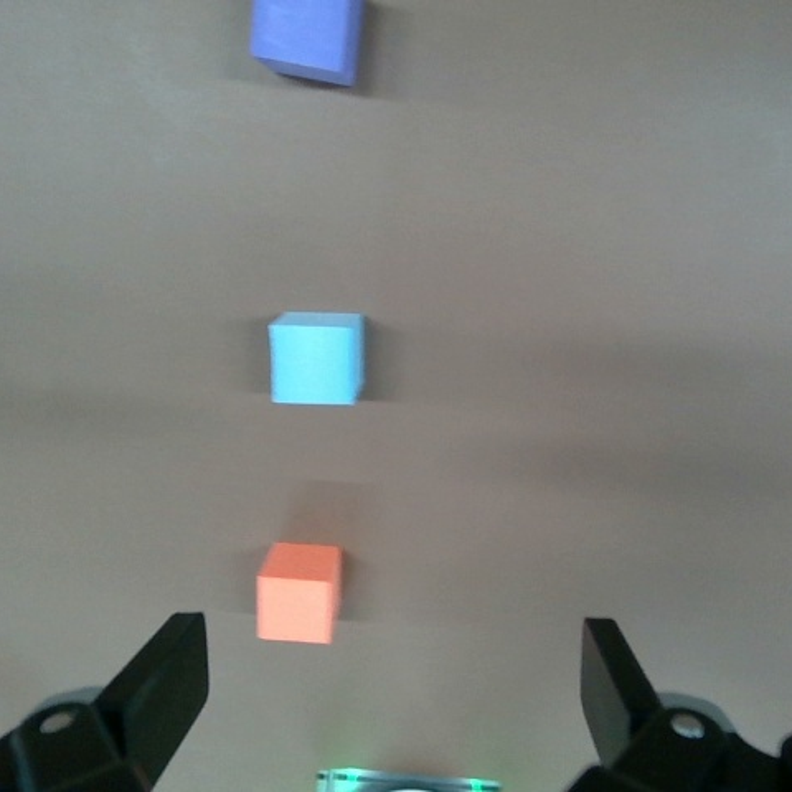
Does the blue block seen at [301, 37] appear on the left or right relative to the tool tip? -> left
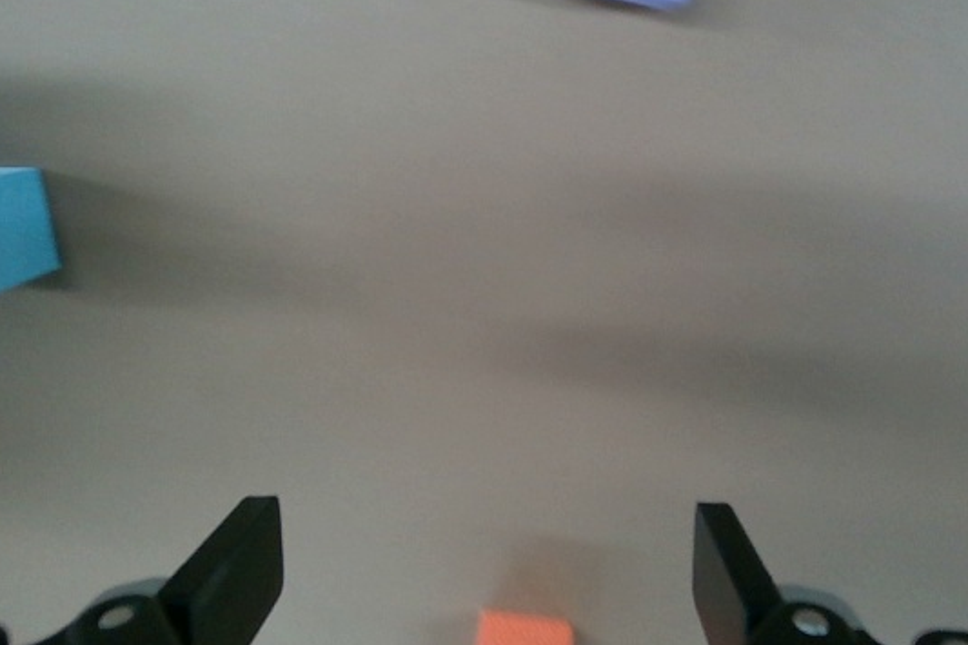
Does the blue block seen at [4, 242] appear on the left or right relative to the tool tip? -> left
